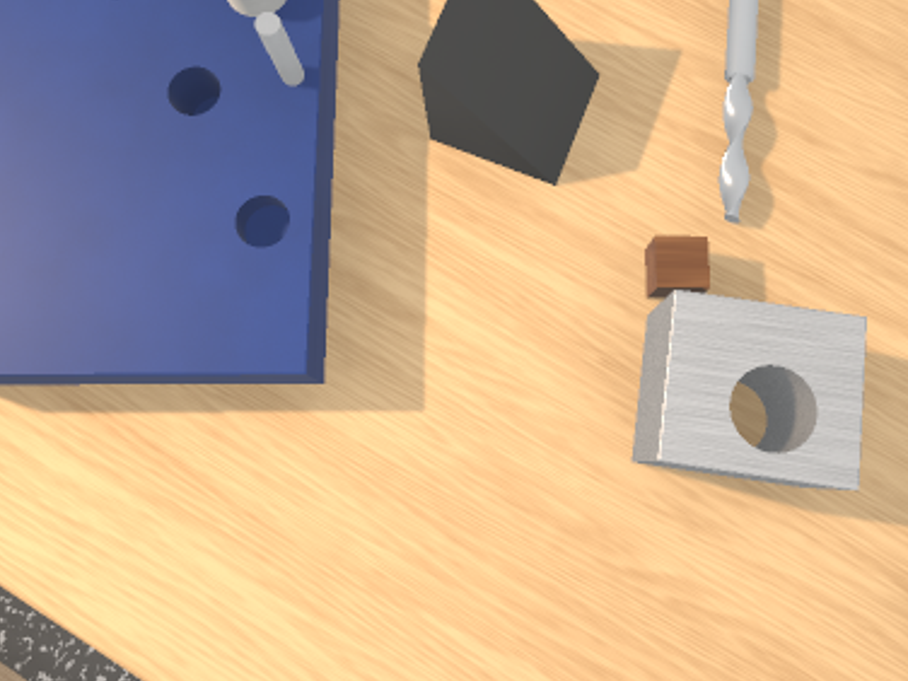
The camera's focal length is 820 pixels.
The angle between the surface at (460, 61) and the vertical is 40°.
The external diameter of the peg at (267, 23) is 0.9 cm.
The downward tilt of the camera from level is 81°.
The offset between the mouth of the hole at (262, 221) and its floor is 1.3 cm.
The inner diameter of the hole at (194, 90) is 2.1 cm.
